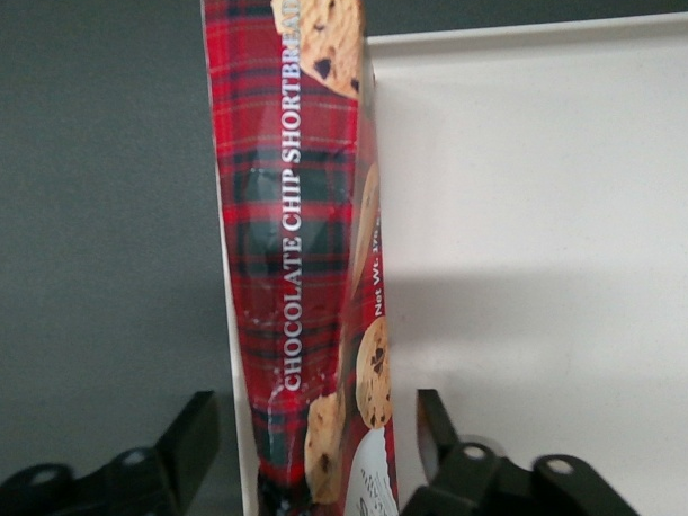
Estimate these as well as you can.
Q: Determine whether the tray located at (545, 208) or the red cookie box located at (302, 265) is closer to the camera.
A: the red cookie box
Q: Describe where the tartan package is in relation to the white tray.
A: The tartan package is at the left side of the white tray.
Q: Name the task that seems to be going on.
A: Handling a package of shortbread
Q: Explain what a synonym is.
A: A synonym is a word that means the same or nearly the same as another word.
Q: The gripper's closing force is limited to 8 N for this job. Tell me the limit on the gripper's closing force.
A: 8 N
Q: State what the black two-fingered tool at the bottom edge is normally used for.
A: Gripping and holding objects
Q: From this vantage point, how far off is point (641, 47)? Roughly is fine.
A: 19 cm
Q: Could you estimate how far point (133, 230) is from the camera? Roughly is fine.
A: 20 cm
